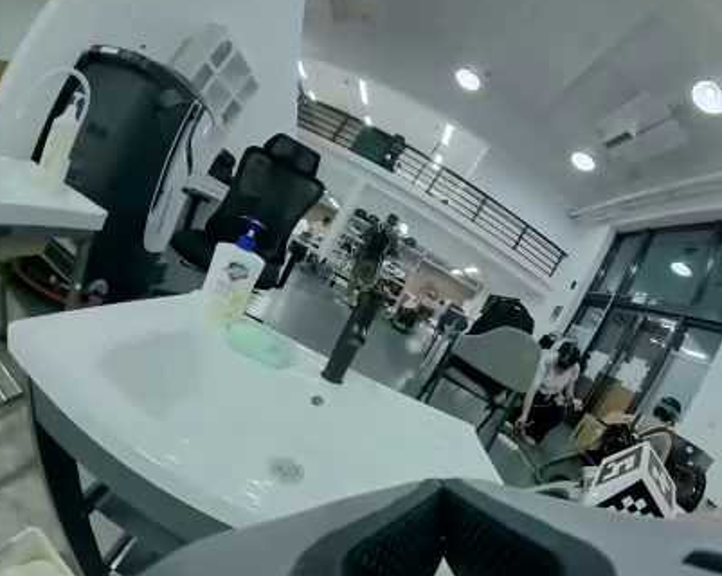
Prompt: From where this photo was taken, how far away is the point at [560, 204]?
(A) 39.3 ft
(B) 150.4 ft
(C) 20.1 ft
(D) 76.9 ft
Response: C

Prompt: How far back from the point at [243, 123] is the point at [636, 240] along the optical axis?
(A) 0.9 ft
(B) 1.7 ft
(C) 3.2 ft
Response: C

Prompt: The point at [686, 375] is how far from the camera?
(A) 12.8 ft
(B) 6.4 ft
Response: B

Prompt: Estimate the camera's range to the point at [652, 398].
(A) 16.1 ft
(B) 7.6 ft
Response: B

